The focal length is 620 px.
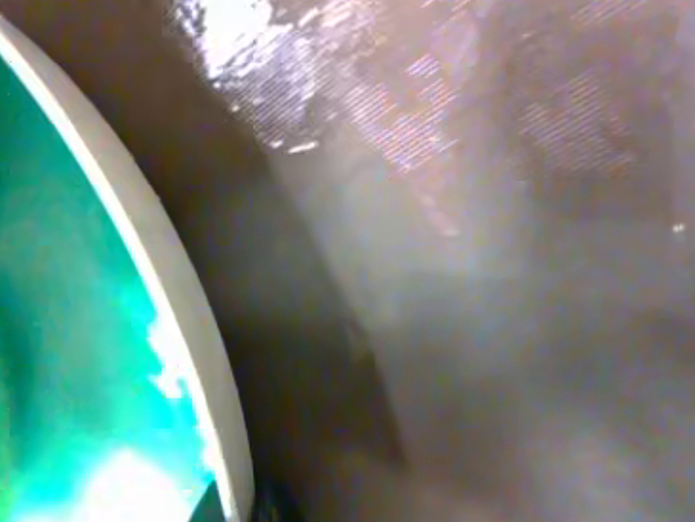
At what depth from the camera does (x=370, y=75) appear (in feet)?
0.259

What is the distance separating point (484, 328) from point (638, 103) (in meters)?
0.030

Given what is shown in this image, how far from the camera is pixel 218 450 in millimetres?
82

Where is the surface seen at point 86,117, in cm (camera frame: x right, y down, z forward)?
(-3.8, -2.1, 8.7)

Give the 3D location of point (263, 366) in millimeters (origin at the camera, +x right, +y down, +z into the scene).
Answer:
(-13, 16, 92)

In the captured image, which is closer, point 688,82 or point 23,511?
point 688,82

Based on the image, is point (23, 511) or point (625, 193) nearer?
point (625, 193)

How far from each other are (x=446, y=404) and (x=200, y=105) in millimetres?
54

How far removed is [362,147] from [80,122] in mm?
40

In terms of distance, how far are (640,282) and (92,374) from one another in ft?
0.276

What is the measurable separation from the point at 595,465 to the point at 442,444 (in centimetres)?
1.8

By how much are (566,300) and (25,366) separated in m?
0.091

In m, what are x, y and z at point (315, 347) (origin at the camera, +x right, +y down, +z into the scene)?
(-0.005, 0.012, 0.089)

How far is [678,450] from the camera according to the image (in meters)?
0.077

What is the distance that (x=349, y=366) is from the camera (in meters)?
0.088

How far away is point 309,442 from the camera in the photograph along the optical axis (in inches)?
3.64

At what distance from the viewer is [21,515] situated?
11.1 cm

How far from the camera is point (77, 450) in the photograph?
0.107 metres

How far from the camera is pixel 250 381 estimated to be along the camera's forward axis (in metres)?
0.094

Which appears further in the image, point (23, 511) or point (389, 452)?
point (23, 511)

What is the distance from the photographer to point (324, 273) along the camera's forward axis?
8.6cm
